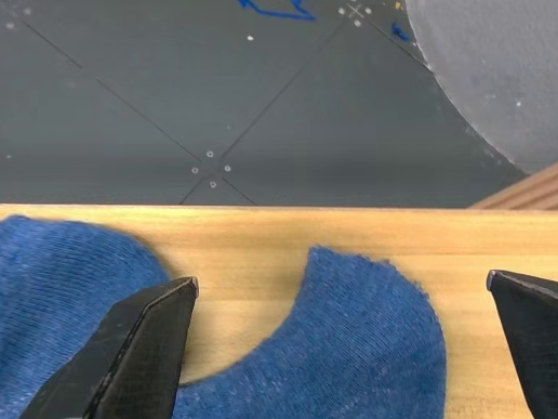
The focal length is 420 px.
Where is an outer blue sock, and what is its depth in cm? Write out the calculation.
Location: (327, 417)
Endpoints: (213, 376), (444, 376)
Size in pixels = 444 - 213 = 231 px
Actual size ≈ 8.1 cm
Distance = focal length × actual size / size in pixels = 420 × 8.1 / 231 = 14.7 cm
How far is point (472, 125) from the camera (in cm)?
90.9
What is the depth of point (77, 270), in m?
0.13
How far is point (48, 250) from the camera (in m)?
0.12
